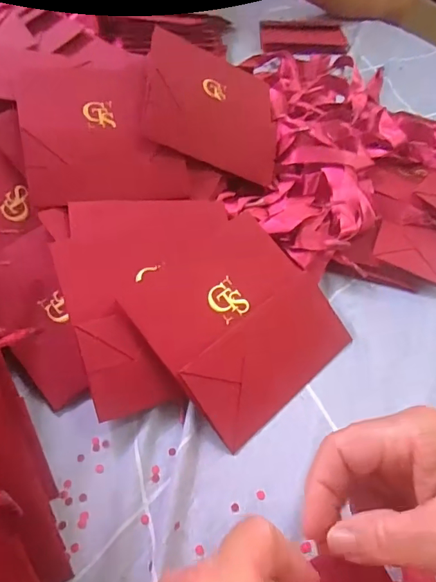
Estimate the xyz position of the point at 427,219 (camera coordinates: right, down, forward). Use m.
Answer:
(0.205, -0.070, 0.451)

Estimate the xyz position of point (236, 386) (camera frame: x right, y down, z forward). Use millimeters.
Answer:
(14, 68, 330)

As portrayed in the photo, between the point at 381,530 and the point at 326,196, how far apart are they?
315 mm

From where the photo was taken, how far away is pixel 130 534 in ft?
0.94

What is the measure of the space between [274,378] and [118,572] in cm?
16.0

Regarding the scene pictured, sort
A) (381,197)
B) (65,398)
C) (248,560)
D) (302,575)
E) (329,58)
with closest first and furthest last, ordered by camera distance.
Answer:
(248,560) < (302,575) < (65,398) < (381,197) < (329,58)

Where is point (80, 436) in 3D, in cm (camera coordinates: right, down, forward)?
(-9.9, 10.5, 33.1)

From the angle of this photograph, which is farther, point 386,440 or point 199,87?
point 199,87

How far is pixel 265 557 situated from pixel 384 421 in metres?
0.08

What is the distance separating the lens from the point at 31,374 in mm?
345

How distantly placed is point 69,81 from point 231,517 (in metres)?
0.41

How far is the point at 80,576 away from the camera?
0.27m

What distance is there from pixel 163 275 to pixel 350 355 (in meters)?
0.16

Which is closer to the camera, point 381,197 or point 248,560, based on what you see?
point 248,560

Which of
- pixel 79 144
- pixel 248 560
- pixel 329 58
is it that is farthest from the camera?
pixel 329 58

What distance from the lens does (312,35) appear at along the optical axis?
0.81 meters

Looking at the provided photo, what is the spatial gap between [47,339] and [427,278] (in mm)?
328

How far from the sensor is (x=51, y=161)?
396mm

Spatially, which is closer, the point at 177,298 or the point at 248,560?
the point at 248,560

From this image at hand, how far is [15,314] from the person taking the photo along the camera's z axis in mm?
365

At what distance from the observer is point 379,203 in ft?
1.52

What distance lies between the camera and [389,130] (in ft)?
1.62

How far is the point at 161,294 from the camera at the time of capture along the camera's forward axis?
351 millimetres
